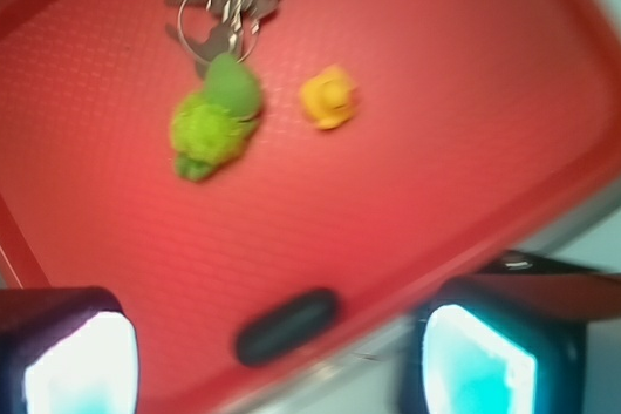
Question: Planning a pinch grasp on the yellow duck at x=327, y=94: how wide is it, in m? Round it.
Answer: Approximately 0.03 meters.

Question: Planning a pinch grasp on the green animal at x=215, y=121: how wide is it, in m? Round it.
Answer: Approximately 0.04 meters.

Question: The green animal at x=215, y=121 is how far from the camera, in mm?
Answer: Approximately 211 millimeters.

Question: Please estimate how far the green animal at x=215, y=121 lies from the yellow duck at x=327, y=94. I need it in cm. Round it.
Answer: Approximately 6 centimeters.

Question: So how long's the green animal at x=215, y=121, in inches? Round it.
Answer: Approximately 3 inches.

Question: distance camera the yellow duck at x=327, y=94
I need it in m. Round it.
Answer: Approximately 0.22 meters.

